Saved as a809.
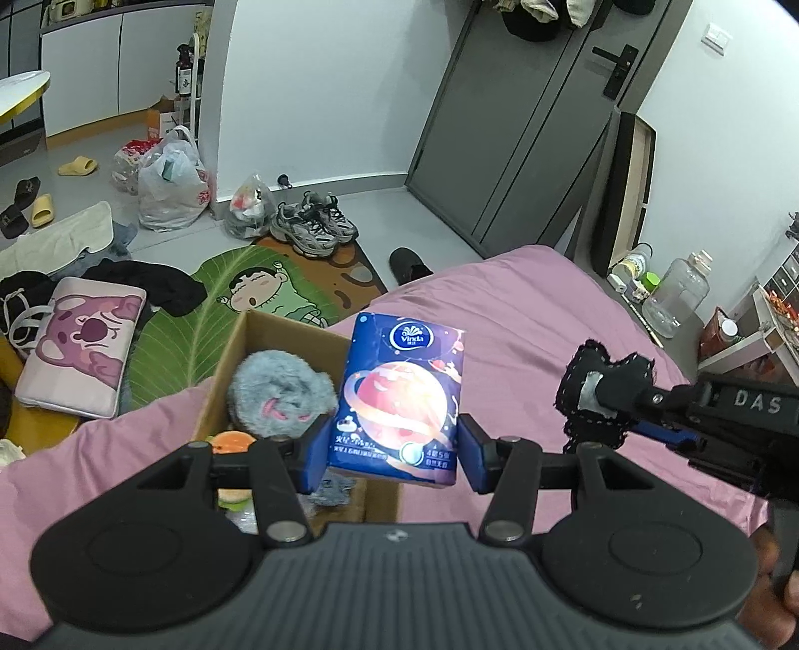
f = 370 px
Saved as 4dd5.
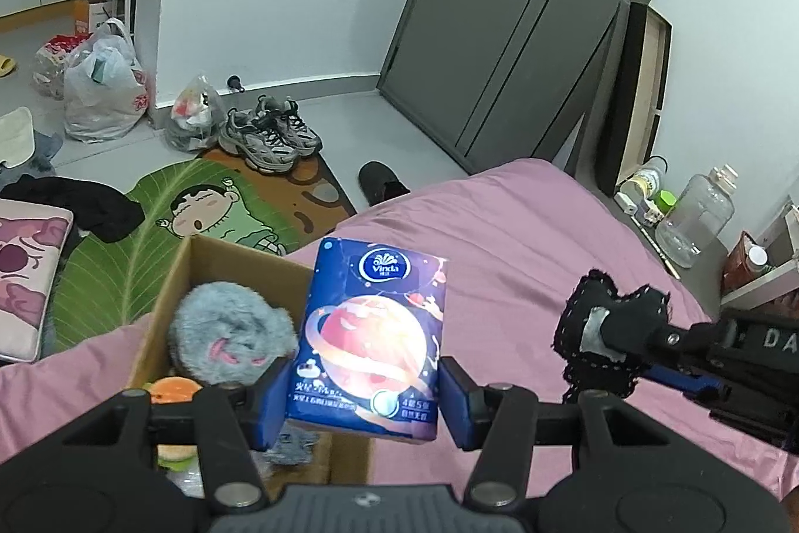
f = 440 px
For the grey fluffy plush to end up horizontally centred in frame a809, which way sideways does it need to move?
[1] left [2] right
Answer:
[2]
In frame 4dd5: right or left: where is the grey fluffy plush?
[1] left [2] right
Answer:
[1]
